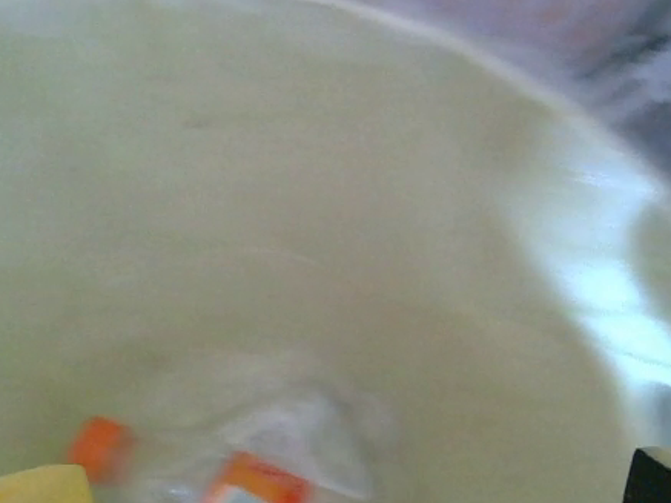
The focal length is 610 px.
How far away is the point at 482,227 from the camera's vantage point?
7.12 inches

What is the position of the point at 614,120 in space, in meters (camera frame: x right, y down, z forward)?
(0.246, -0.115, 0.524)

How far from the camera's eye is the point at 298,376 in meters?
0.364

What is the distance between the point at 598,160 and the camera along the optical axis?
14.2 centimetres

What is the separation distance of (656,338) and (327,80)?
4.34 inches

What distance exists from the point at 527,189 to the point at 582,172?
1.7cm

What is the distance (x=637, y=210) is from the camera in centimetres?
13.7

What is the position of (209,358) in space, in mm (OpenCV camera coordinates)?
(-73, 62, 350)

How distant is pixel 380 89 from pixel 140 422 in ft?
0.844

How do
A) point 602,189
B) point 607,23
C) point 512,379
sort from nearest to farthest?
1. point 602,189
2. point 512,379
3. point 607,23

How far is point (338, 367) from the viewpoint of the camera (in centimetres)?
35.4

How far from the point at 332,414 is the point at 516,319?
0.631 ft

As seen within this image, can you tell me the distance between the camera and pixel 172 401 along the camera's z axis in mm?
348

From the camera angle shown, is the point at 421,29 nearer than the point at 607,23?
Yes

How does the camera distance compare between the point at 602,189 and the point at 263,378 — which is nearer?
the point at 602,189

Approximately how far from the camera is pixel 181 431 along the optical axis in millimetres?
347

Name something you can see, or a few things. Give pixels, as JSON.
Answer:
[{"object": "bin", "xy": [326, 163]}]

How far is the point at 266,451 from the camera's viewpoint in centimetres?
35.2
